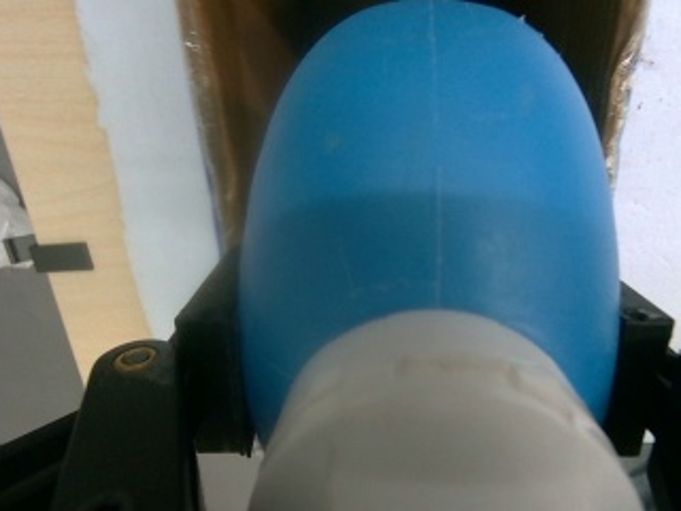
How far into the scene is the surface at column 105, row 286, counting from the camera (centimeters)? 34.1 cm.
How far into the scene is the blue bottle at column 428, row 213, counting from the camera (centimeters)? 6.6 cm.
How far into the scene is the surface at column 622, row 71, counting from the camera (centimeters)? 9.9 cm.
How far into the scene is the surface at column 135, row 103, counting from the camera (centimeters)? 27.4 cm.
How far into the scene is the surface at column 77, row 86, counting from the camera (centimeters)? 29.0 cm.
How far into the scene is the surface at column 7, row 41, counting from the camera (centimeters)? 28.3 cm.
